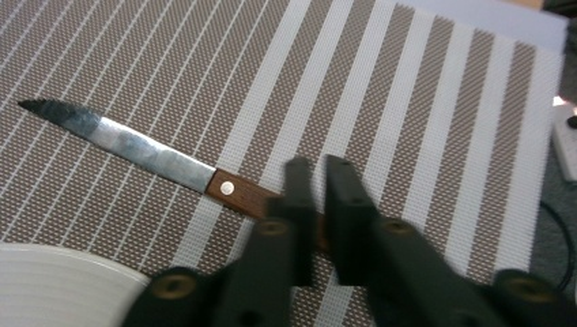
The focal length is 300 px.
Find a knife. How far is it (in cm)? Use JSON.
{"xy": [211, 180], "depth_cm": 13.1}
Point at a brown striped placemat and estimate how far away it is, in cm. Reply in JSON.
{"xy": [259, 82], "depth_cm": 15.4}
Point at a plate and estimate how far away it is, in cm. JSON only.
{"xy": [67, 288], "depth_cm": 9.7}
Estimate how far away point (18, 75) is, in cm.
15.3
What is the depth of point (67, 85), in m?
0.15
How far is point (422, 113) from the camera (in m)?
0.15
